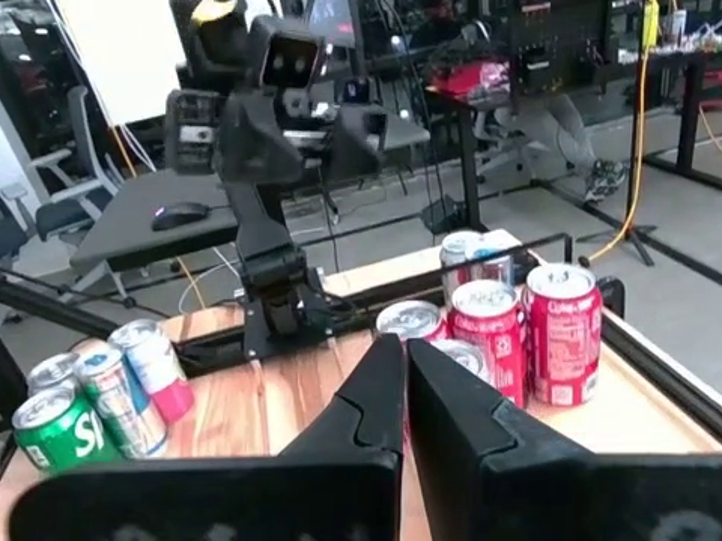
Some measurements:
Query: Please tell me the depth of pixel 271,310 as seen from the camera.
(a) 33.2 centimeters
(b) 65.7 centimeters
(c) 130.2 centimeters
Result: (b) 65.7 centimeters
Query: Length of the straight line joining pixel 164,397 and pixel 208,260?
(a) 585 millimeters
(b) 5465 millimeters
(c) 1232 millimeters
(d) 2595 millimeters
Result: (d) 2595 millimeters
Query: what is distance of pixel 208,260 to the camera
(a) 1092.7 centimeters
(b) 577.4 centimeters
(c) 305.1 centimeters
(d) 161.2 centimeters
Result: (c) 305.1 centimeters
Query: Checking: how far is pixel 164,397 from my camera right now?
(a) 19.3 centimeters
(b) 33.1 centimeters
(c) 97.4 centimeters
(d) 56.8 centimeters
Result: (d) 56.8 centimeters
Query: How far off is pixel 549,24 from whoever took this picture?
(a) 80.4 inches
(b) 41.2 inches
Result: (a) 80.4 inches
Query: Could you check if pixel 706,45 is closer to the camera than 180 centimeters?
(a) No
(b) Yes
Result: (a) No
